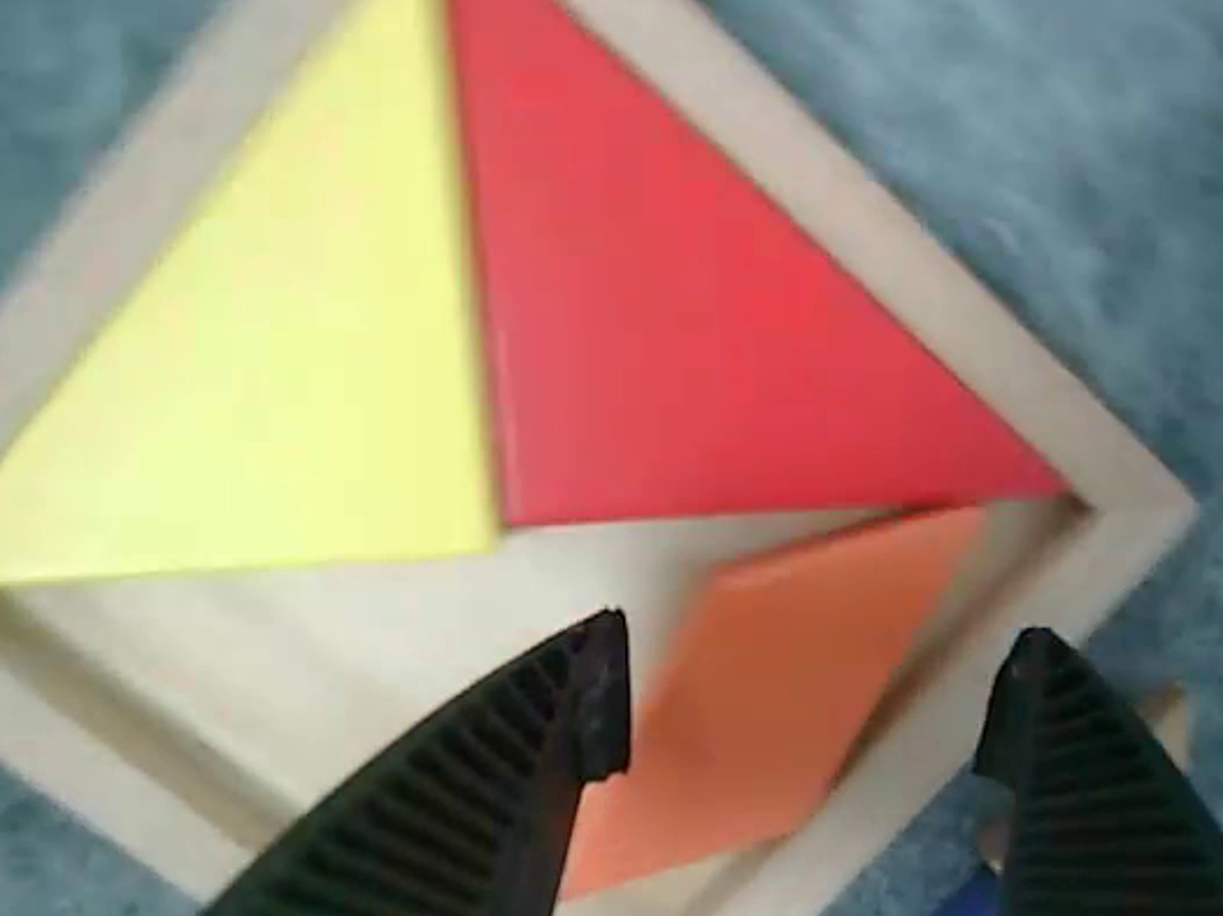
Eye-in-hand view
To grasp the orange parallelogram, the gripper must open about 2.8 cm.
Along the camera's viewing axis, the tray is 13.1 cm out.
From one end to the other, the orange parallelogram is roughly 5.8 cm.
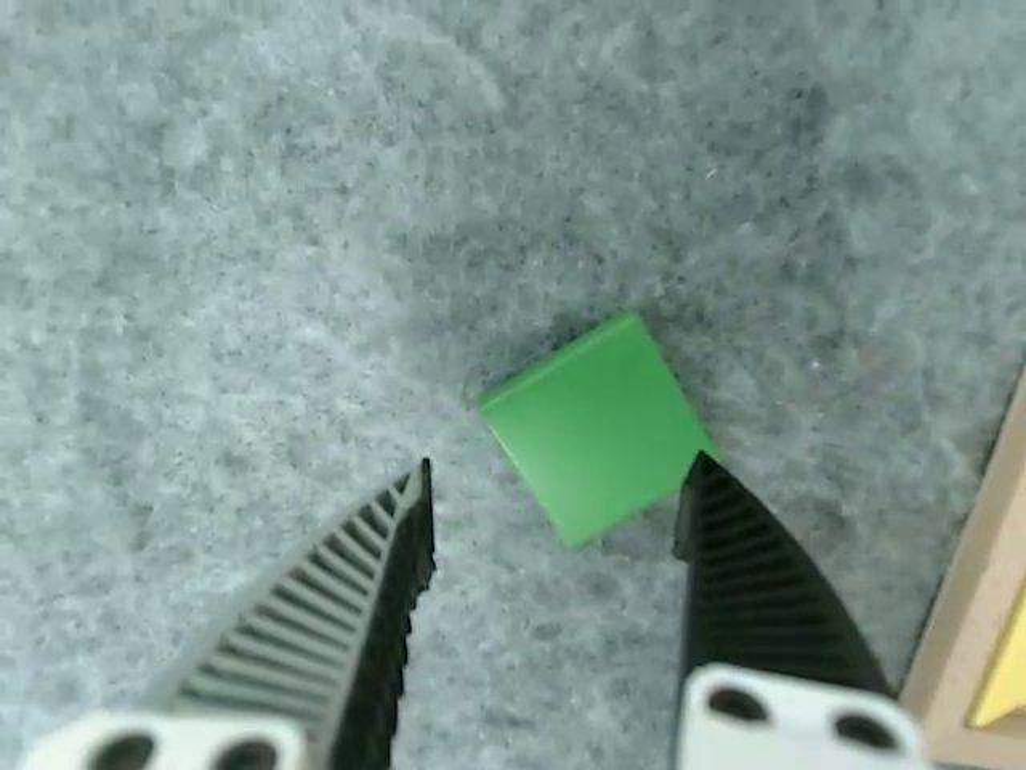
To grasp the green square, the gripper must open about 3.5 cm.
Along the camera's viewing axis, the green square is 14.0 cm out.
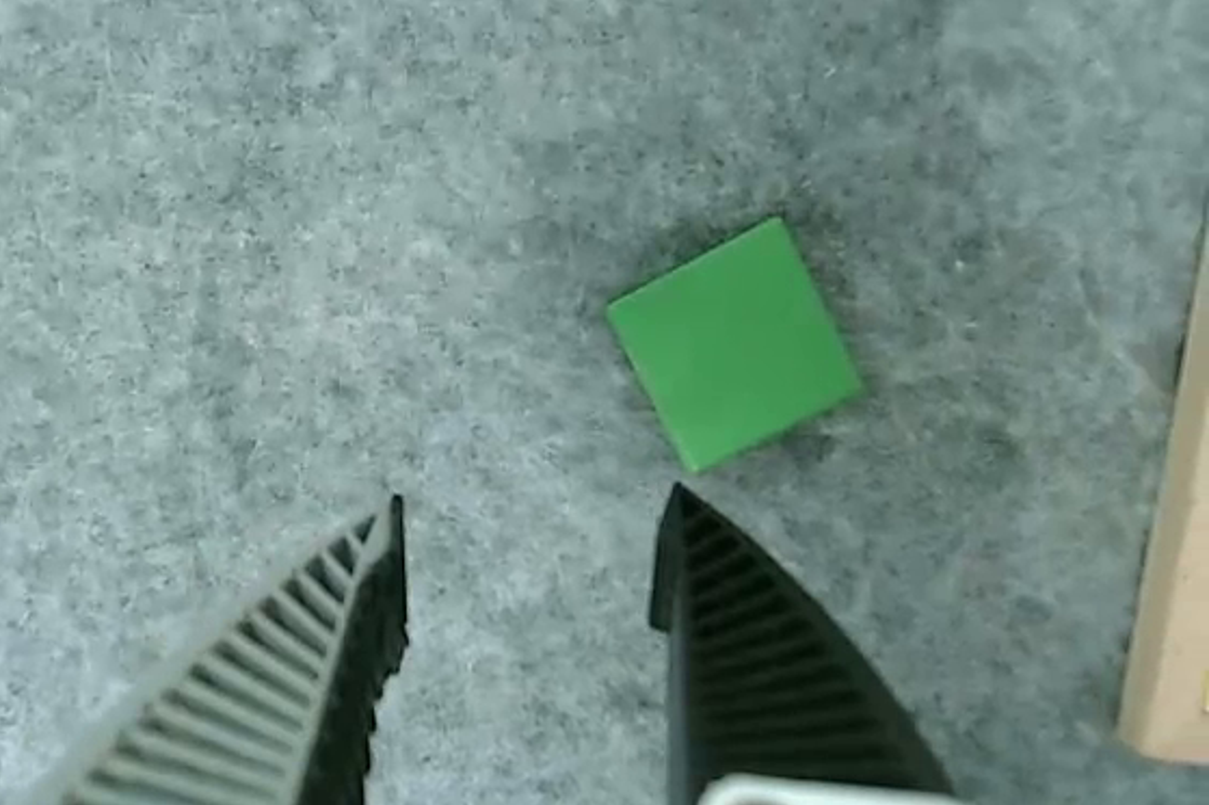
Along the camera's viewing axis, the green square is 17.9 cm out.
